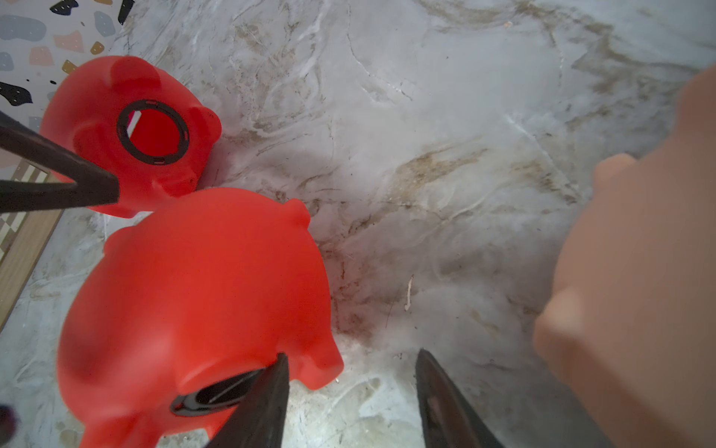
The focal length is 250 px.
(1) How far off is the red piggy bank at x=205, y=294 from the fingertips in each gripper direction? A rough figure will do. Answer in a sentence.
Solution: For the tool tip to get to the red piggy bank at x=205, y=294, move it 2 inches to the left, 1 inch up and 0 inches forward.
